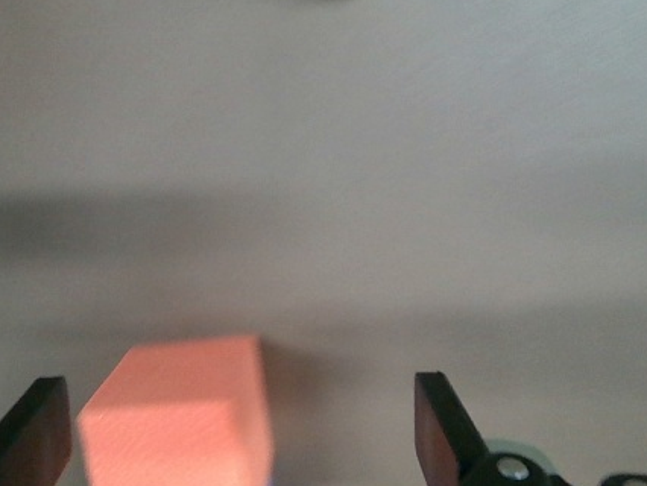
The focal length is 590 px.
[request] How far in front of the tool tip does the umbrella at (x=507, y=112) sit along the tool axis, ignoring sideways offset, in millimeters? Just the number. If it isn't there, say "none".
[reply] none
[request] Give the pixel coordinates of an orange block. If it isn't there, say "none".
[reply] (x=183, y=433)
